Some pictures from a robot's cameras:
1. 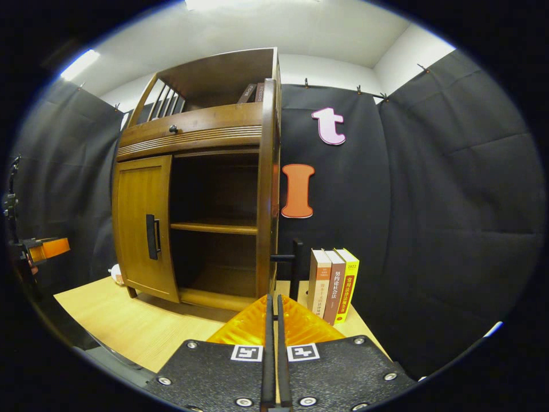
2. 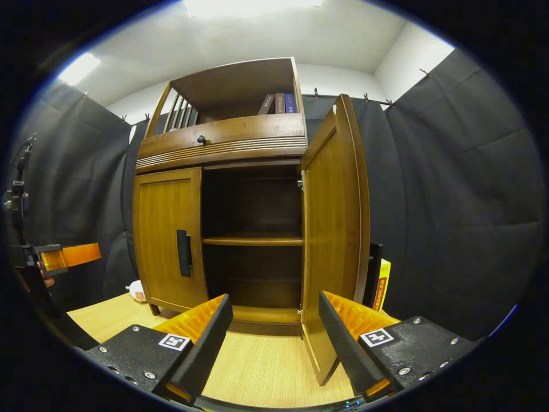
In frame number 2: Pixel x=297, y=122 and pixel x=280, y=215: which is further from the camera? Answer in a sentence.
Between pixel x=297, y=122 and pixel x=280, y=215, the one lying at greater depth is pixel x=280, y=215.
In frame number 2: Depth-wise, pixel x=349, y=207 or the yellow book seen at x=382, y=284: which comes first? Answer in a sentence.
Of pixel x=349, y=207 and the yellow book seen at x=382, y=284, the shallower in depth is pixel x=349, y=207.
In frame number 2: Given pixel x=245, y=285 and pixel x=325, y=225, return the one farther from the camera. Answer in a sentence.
As for pixel x=245, y=285 and pixel x=325, y=225, the farther away is pixel x=245, y=285.
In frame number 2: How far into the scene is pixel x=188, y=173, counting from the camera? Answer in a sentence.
Pixel x=188, y=173 sits 504 mm from the camera.
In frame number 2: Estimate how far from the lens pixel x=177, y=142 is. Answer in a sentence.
The scene depth at pixel x=177, y=142 is 518 mm.
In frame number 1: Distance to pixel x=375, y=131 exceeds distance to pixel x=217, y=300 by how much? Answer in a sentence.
The difference in camera distance, pixel x=375, y=131 minus pixel x=217, y=300, is 418 mm.
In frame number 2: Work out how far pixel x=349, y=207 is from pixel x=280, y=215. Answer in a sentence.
Going straight from pixel x=349, y=207 to pixel x=280, y=215 covers 644 mm.
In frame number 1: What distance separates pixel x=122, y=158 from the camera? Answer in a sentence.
The range from the camera to pixel x=122, y=158 is 488 mm.
